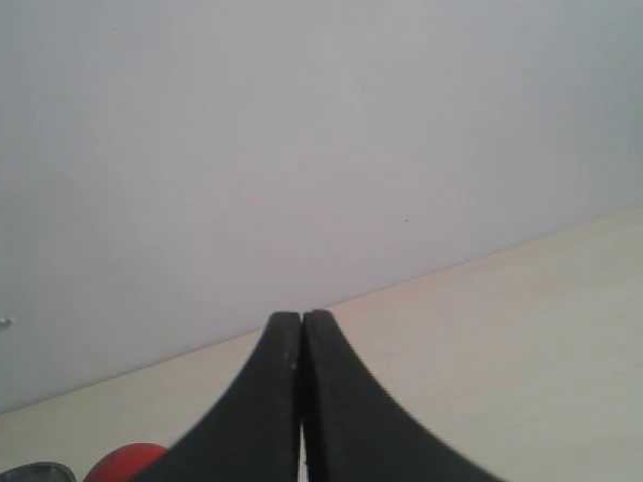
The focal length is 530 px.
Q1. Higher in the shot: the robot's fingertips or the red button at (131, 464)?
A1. The robot's fingertips.

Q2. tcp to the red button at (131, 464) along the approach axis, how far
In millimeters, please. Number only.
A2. 214

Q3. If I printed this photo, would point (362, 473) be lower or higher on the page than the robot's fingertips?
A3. Lower.

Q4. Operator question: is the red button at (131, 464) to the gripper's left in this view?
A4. Yes.

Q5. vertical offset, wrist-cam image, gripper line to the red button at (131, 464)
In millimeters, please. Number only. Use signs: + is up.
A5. -255

